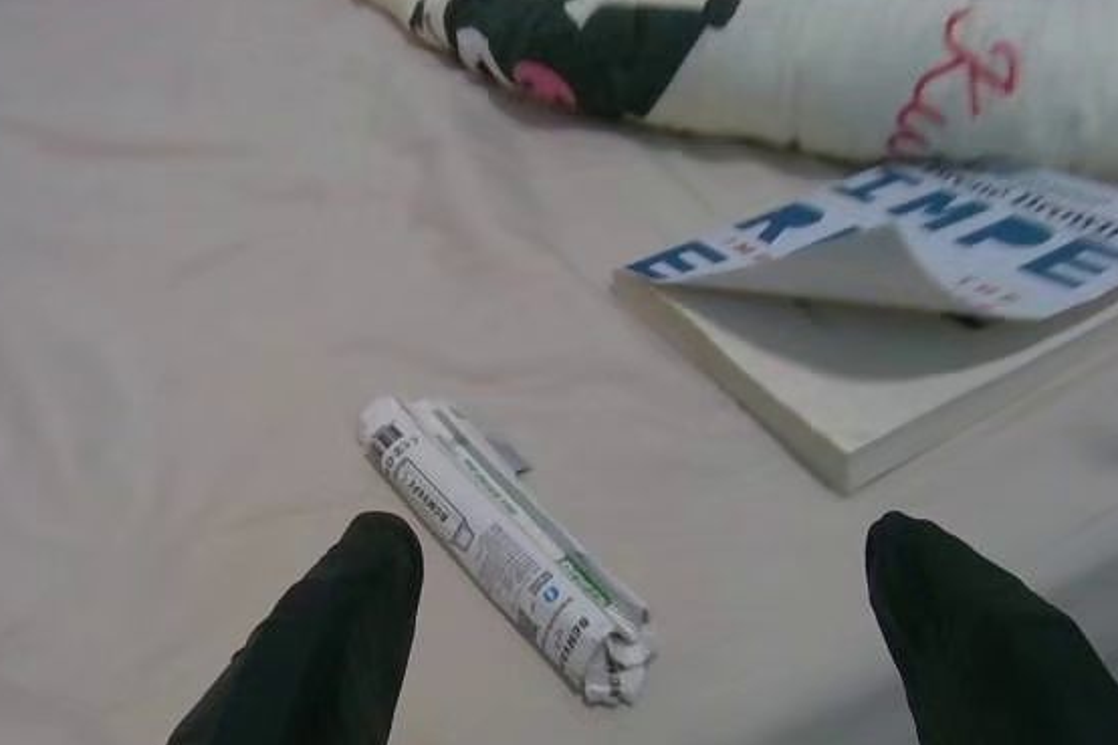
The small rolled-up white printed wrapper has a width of 3.3 centimeters.
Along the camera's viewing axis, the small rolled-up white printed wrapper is 27.3 centimeters out.
